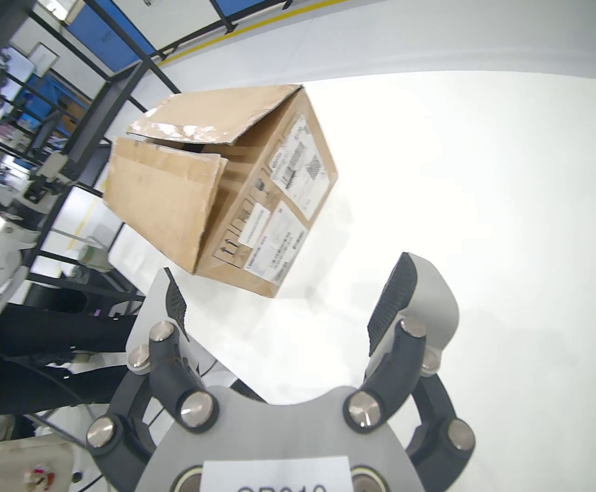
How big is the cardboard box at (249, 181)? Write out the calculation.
Real span ≈ 33.4 cm
Opposite edges: (135, 121), (316, 217)
Span in pixels = √((316 − 135)² + (217 − 121)²) = 205 px
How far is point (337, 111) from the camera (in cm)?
42.5
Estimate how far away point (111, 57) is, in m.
2.75
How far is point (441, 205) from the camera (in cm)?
28.9
